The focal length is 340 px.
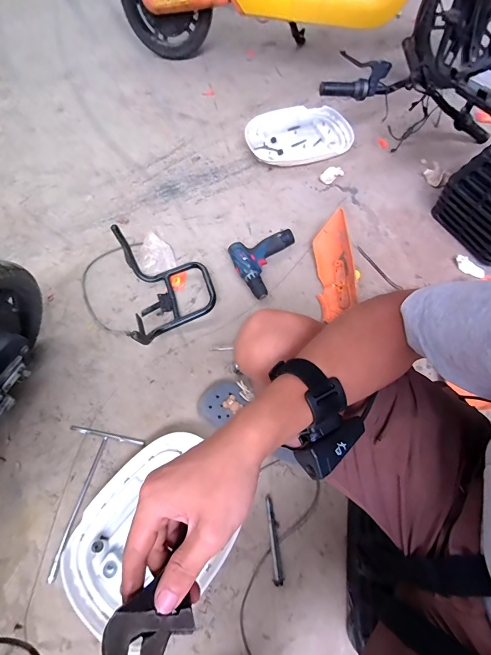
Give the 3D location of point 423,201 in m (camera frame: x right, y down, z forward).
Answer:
(0.547, -0.388, 1.049)

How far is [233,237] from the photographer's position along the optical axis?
100.8cm

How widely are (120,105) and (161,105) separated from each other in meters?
0.167

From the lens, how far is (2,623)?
604mm

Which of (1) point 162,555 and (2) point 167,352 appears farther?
(2) point 167,352

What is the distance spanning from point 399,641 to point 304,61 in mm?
1773

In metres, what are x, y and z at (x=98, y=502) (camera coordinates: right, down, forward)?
(-0.298, 0.356, 0.693)

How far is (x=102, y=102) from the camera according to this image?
1.346 metres

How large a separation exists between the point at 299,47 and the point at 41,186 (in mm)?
1203

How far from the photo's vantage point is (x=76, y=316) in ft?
2.980

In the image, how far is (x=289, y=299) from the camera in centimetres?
91.6

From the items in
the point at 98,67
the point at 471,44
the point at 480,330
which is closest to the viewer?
the point at 480,330

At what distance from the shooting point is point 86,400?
809 millimetres

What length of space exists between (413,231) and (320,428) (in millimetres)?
891

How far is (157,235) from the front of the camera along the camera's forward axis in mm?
1006

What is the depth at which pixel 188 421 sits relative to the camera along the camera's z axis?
781 millimetres

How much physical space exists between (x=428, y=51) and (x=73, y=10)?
5.411 feet

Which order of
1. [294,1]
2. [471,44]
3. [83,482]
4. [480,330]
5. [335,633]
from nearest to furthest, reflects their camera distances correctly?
1. [480,330]
2. [335,633]
3. [83,482]
4. [471,44]
5. [294,1]

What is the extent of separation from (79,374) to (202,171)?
2.456 feet

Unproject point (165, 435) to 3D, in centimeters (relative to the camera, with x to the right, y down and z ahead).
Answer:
(-17.5, 23.6, 74.8)

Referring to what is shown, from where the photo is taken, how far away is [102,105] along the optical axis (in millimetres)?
1332

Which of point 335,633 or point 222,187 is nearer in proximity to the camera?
point 335,633

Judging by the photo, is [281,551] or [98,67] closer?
[281,551]
